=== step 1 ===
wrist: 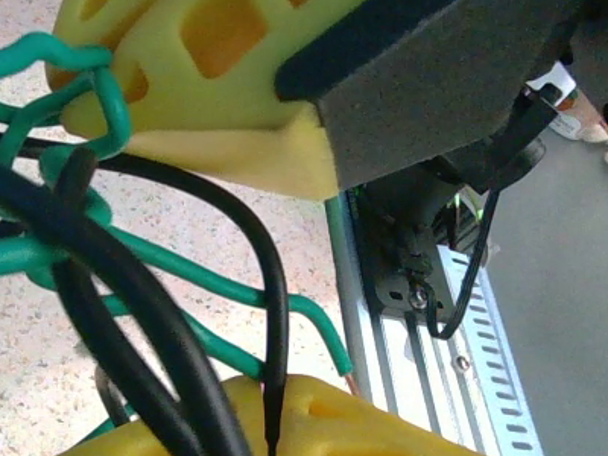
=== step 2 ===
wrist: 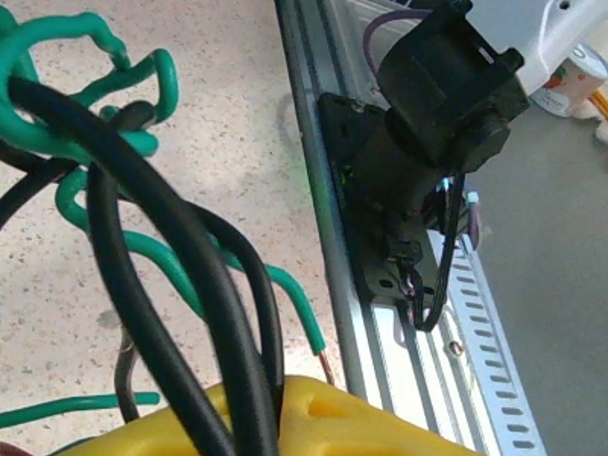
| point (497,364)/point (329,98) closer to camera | Point (497,364) |
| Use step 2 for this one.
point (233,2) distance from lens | 54.3 centimetres |
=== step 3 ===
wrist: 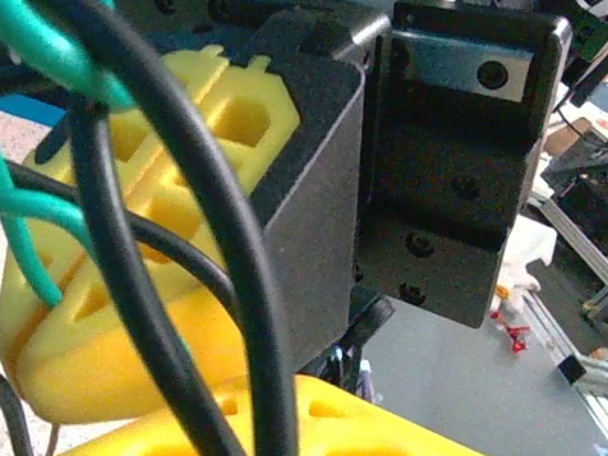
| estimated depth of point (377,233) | 13.6 centimetres |
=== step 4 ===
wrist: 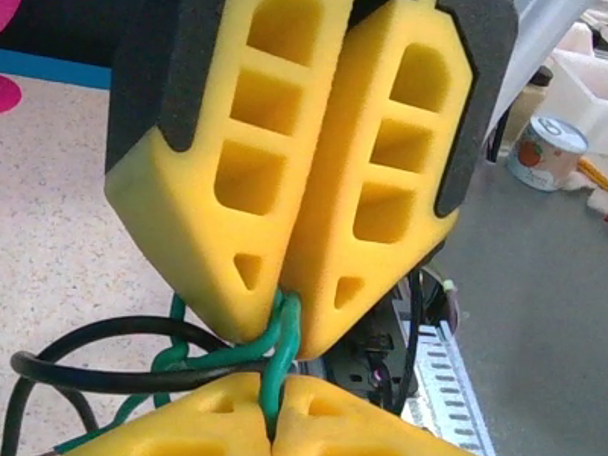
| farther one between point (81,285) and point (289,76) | Point (81,285) |
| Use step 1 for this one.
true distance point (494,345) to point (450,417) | 8.1 centimetres |
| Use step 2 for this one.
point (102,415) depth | 27.8 centimetres |
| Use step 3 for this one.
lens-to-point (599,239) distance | 369.4 centimetres |
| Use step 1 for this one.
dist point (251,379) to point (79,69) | 5.0 centimetres |
